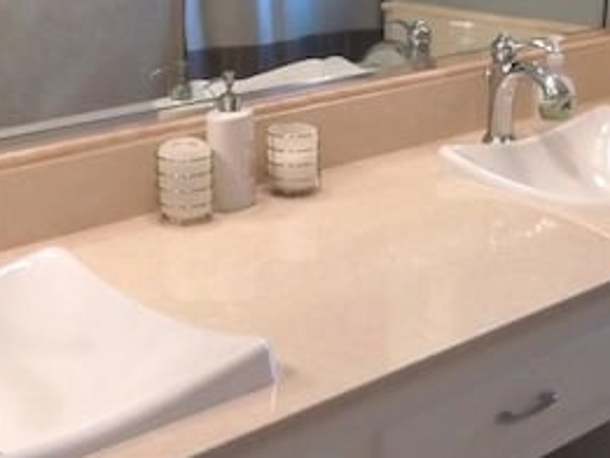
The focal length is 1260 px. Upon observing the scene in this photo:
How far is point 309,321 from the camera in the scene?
1.36 m

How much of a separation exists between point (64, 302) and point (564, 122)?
1.05m

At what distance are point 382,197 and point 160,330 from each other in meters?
0.59

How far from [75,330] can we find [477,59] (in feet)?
3.48

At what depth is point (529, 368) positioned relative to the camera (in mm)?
1448

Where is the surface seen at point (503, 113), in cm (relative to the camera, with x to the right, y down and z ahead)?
(32, -19, 204)

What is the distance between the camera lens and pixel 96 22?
1.81 metres

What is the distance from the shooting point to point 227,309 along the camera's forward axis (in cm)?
140

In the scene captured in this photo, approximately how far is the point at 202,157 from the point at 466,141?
1.97ft

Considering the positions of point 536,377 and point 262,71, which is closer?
point 536,377

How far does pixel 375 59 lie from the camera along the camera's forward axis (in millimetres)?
2088

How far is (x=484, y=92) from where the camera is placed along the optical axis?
85.3 inches

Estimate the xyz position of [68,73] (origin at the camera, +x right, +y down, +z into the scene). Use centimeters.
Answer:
(-33, -22, 175)

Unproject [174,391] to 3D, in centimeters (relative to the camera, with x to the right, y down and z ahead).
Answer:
(-12, 14, 113)

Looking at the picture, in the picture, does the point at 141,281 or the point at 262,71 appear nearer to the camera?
the point at 141,281

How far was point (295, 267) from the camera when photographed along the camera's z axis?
1.53 metres

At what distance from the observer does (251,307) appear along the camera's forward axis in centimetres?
140

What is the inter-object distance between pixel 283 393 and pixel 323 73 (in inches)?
35.8

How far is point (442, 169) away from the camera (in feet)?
6.35

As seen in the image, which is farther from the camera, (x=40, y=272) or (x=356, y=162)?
(x=356, y=162)

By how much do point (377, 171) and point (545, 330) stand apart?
55 cm
